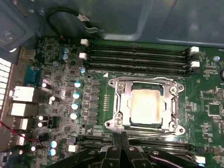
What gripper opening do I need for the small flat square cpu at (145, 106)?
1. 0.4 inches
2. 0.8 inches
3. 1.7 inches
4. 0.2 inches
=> 3
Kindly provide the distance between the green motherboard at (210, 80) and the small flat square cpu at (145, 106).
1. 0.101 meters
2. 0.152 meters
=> 1
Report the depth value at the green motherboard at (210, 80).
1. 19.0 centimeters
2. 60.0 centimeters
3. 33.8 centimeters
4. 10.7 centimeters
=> 1
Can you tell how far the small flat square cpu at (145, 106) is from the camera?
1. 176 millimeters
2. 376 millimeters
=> 1
